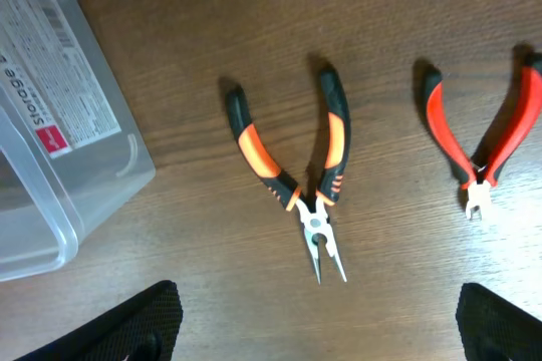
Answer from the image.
Query: If the gripper were moved 10 centimetres forward, would its fingertips stop short of the pliers at (x=284, y=187)?
Result: yep
Query: Seen in this image, does the gripper lie right or left of the pliers at (x=284, y=187)?
Result: right
Query: To place the white label at (x=41, y=51) at the pliers at (x=284, y=187), which direction across the image would it travel, left or right?
Result: right
Query: Up or down in the image: which way must the pliers at (x=284, y=187) move to reach the white label at (x=41, y=51)?
Result: up
